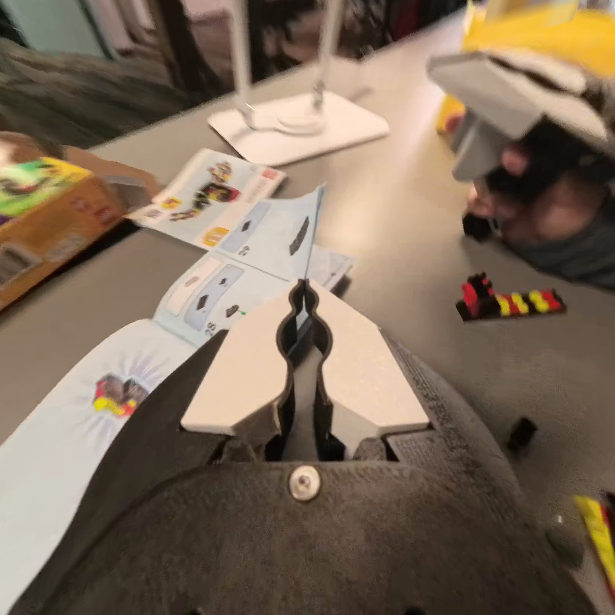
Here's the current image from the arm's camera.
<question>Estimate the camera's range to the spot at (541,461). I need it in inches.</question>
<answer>5.8 inches.</answer>
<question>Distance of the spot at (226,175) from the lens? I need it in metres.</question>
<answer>0.282 metres.</answer>
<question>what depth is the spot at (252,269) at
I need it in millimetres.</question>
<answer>205 millimetres.</answer>
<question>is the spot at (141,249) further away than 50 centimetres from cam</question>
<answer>No.</answer>
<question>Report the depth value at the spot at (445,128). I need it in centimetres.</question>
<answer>37.9 centimetres.</answer>
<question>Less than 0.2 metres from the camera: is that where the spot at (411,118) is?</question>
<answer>No.</answer>
